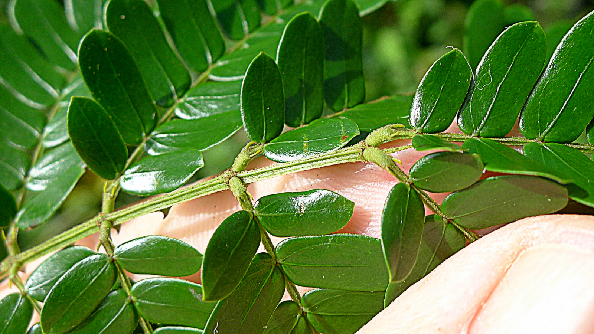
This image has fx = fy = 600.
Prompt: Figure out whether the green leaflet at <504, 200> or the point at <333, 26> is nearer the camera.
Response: the green leaflet at <504, 200>

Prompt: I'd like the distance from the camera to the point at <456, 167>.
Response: about 8.1 cm

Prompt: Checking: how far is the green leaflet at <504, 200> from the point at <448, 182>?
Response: about 0.9 cm

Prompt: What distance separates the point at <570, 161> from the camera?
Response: about 8.4 cm

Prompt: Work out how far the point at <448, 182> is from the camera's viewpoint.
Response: about 8.3 cm

